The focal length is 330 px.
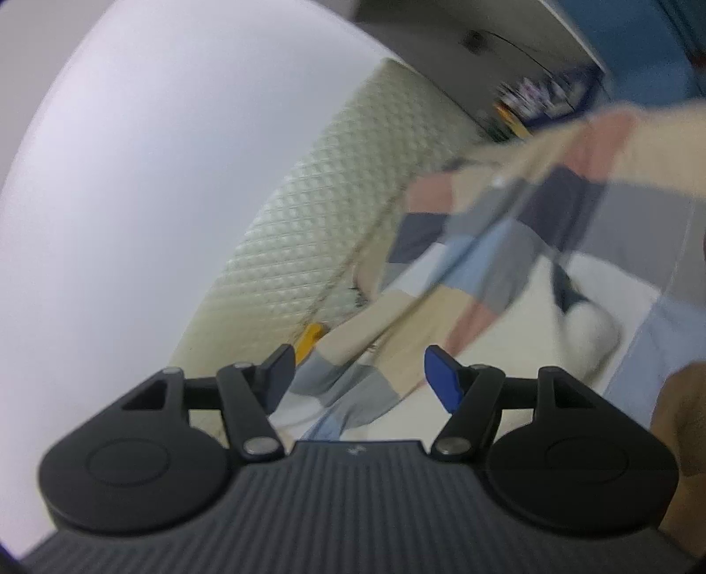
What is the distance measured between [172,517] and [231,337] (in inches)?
50.13

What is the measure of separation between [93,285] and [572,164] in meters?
1.828

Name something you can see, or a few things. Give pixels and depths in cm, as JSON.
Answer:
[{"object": "fluffy white garment", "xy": [589, 340], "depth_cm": 27.1}]

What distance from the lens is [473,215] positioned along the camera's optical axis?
0.716 metres

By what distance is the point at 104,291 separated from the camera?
46.98 inches

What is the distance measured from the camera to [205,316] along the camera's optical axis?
1.183 meters

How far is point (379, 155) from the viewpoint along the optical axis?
114.1 cm

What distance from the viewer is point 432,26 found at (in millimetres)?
1102

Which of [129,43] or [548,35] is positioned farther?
[129,43]

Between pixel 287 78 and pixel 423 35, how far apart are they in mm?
607

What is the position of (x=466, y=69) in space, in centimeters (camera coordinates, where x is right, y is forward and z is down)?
(46.0, 115.8, -87.7)

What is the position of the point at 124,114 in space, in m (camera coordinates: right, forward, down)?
(-1.063, 1.066, -0.719)

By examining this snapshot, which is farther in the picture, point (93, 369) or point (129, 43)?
point (93, 369)

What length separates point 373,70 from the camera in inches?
47.30

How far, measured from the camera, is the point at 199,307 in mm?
1188

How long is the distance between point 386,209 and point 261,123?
0.619 m

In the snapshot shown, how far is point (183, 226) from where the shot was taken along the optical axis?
1.209m
